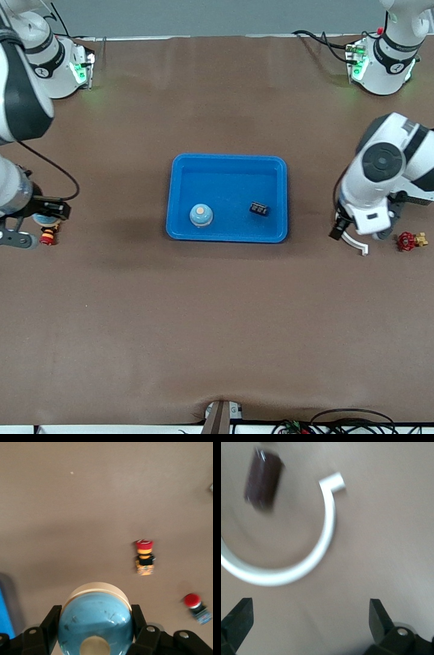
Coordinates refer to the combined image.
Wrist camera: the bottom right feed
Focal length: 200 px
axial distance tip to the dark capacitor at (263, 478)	7.0 centimetres.
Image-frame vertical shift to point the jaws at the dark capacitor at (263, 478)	Up.
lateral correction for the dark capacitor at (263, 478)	Left by 5.8 centimetres.
